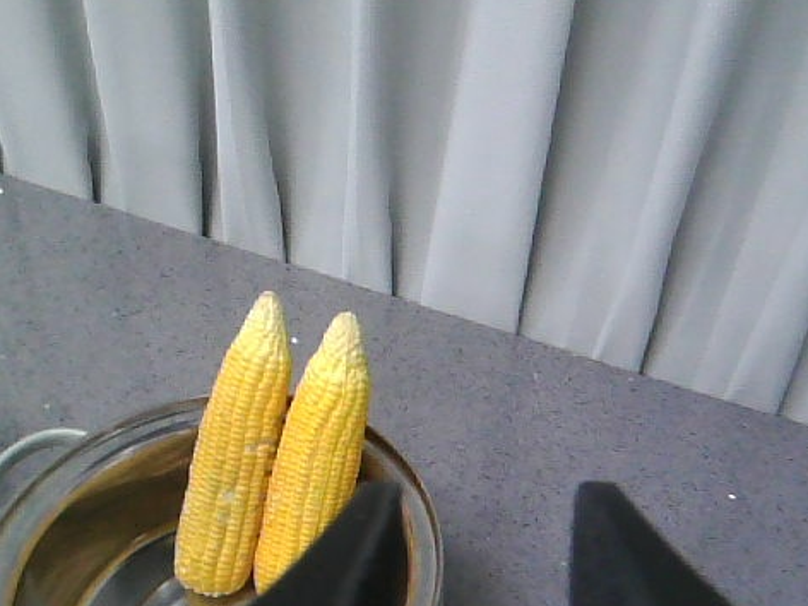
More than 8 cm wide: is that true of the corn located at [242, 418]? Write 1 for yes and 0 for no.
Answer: 0
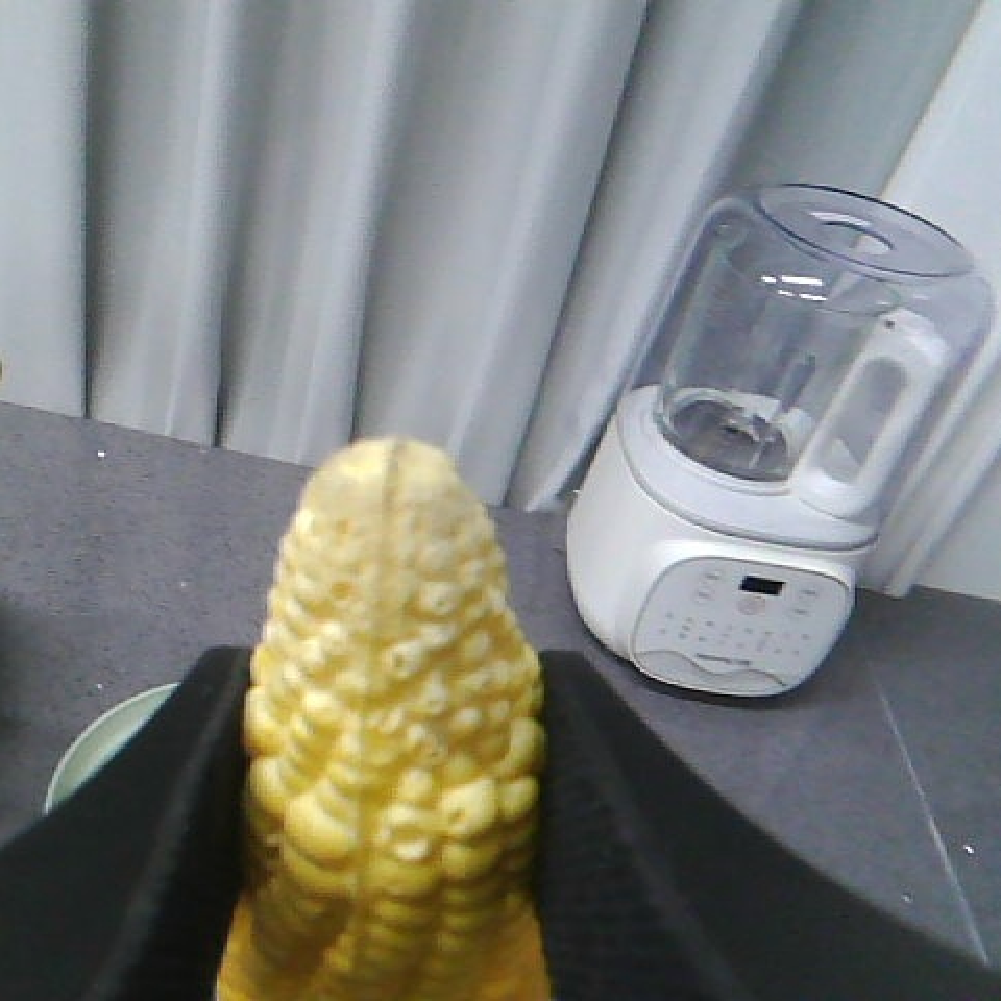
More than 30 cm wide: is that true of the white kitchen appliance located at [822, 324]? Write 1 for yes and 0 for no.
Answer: 0
